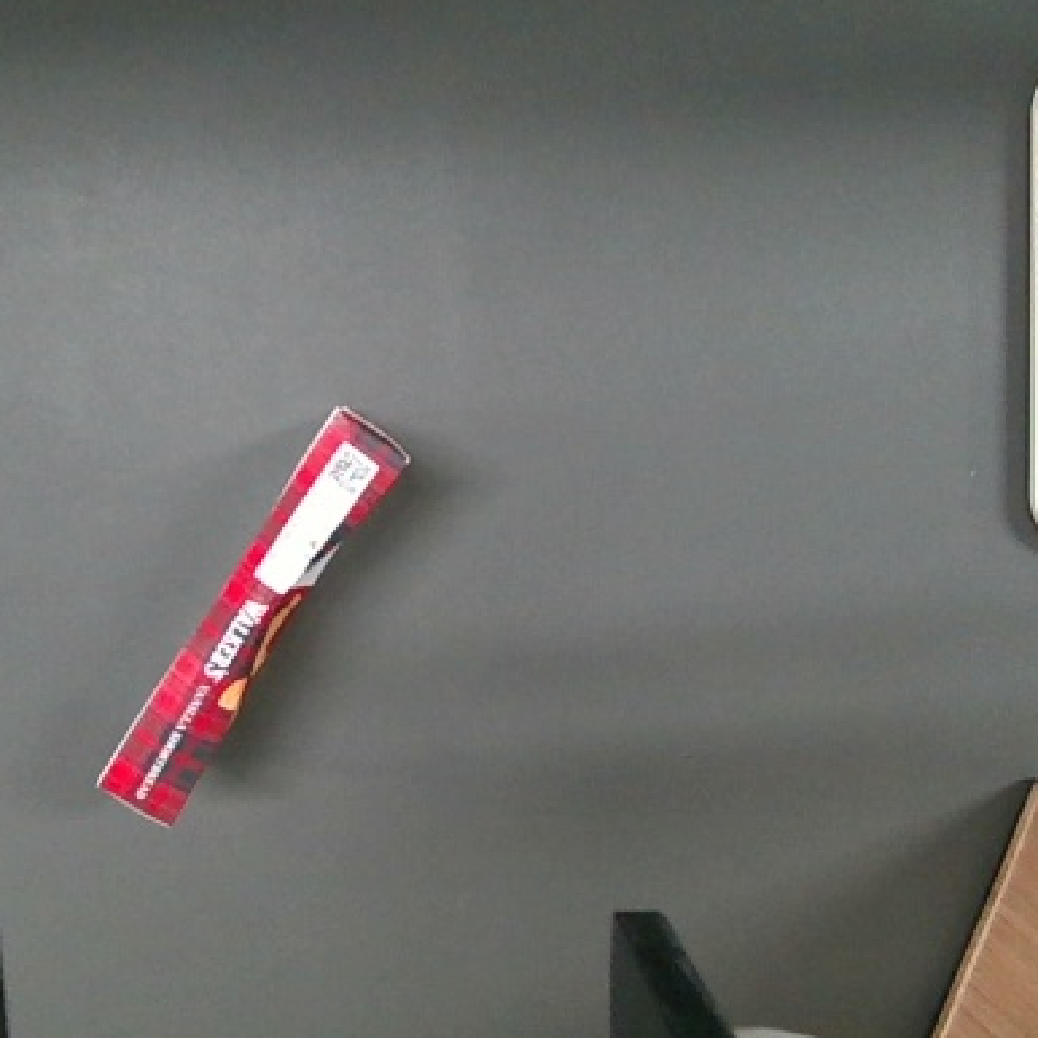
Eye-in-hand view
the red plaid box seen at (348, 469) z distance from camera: 48.2 cm
